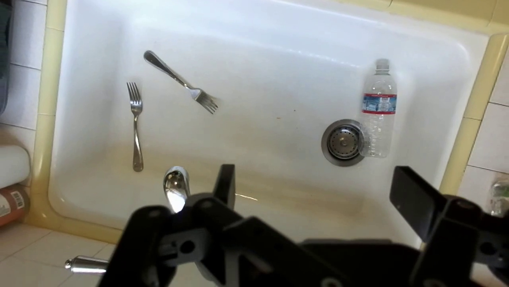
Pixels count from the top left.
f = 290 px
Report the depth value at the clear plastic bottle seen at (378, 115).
0.631 m

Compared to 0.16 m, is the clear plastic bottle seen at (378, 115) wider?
no

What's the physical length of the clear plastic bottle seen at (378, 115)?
0.215 m

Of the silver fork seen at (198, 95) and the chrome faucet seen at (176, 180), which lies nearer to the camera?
the chrome faucet

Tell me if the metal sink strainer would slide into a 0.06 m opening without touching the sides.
no

